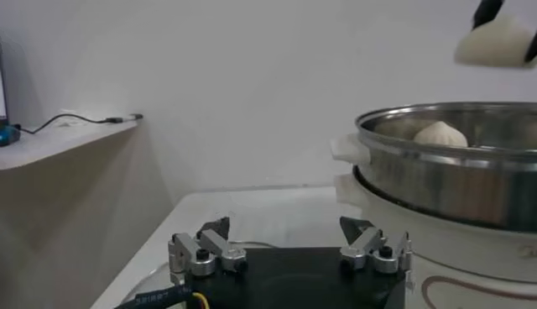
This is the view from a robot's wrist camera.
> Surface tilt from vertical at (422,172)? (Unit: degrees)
5
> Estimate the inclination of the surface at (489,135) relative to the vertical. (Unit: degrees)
13
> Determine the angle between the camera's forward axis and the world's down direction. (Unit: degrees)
72
